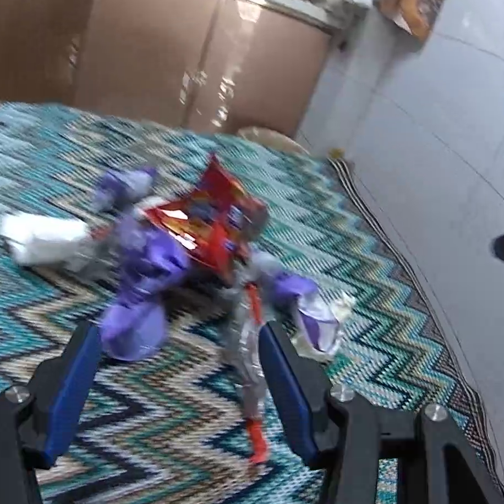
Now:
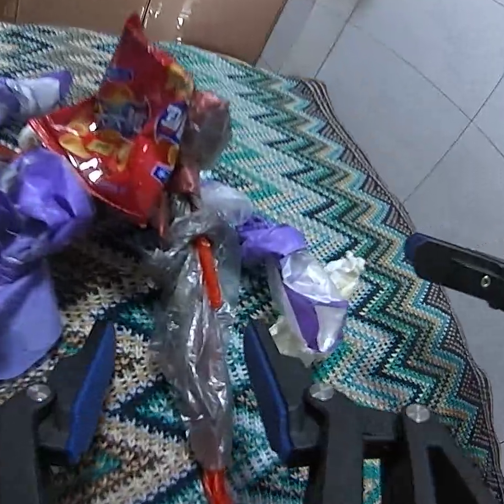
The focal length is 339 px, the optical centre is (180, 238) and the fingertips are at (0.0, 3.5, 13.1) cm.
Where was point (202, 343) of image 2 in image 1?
[251, 341]
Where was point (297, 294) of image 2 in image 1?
[307, 316]
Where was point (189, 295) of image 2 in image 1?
[244, 315]
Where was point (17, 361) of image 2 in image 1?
[138, 351]
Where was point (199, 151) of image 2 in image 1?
[250, 233]
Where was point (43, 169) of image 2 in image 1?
[161, 240]
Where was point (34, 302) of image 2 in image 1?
[152, 317]
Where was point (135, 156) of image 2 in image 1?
[213, 235]
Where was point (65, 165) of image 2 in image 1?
[173, 239]
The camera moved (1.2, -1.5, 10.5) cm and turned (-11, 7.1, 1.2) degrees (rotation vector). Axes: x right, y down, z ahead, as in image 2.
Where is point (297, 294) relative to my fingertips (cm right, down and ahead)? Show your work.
Match in image 1: (307, 316)
Lens distortion: too large to triangulate
Depth ~ 14.3 cm
Right of the camera ~ 5.2 cm
Down from the camera ~ 2.5 cm
Offset = (right, down, depth) - fingertips = (5.2, 2.5, 14.3) - (0.0, 3.5, 13.1) = (5.2, -1.0, 1.2) cm
Between the fingers? no
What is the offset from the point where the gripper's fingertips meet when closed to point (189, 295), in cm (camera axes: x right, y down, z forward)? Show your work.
Match in image 1: (244, 315)
Lens distortion: too large to triangulate
Depth ~ 13.6 cm
Right of the camera = (x - centre x) * depth / focal length = (189 - 180) * 13.6 / 339 = 0.4 cm
Down from the camera = (y - centre y) * depth / focal length = (295 - 238) * 13.6 / 339 = 2.3 cm
Offset = (right, down, depth) - fingertips = (0.4, 2.3, 13.6) - (0.0, 3.5, 13.1) = (0.4, -1.2, 0.5) cm
Between the fingers? maybe
